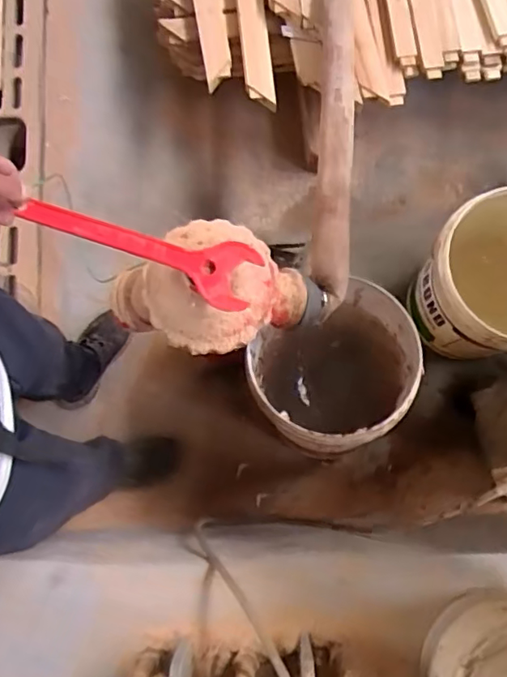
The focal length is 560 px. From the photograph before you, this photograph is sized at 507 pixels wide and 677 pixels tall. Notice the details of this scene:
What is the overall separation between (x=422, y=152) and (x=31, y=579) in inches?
51.72

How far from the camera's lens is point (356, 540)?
0.994 meters

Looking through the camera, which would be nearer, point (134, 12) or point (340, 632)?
point (340, 632)

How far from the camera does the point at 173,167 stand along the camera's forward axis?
147.6cm

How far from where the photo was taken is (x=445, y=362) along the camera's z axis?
131.8 centimetres

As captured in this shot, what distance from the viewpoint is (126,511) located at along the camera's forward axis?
1.237m

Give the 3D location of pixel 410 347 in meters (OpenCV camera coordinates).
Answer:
(0.282, 0.016, 0.999)

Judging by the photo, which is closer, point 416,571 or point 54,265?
point 416,571

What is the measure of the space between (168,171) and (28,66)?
16.28 inches

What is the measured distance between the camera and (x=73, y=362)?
1.055m

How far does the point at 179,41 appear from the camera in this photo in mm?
1305

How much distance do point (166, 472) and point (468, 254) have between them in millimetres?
785

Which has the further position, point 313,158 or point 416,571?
point 313,158

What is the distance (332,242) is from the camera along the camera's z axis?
985 mm

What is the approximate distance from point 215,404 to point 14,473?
0.764 m

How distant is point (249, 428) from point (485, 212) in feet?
2.233

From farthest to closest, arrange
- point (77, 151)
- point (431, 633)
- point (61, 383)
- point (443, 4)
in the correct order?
1. point (77, 151)
2. point (443, 4)
3. point (61, 383)
4. point (431, 633)

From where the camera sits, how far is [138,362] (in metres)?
1.326

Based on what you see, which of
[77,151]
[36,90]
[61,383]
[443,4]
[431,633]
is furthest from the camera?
[77,151]

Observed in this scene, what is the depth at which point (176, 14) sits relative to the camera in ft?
4.333

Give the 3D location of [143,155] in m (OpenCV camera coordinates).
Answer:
(-0.293, -0.489, 1.480)

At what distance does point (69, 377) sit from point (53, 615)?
1.315ft

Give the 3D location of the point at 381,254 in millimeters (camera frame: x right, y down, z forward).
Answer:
(323, -211, 1405)
